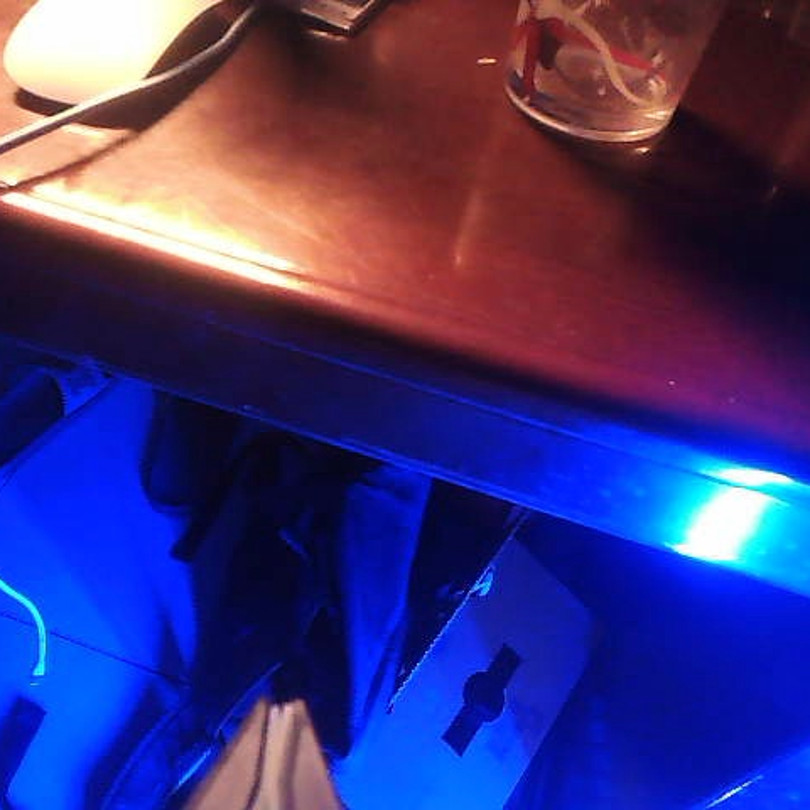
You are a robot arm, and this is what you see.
Query: The cup at x=601, y=68: how do the jaws need to move on all three axes to get there in cm? Use signs: + is right and up and forward.
Result: +10.1, +5.0, +25.6
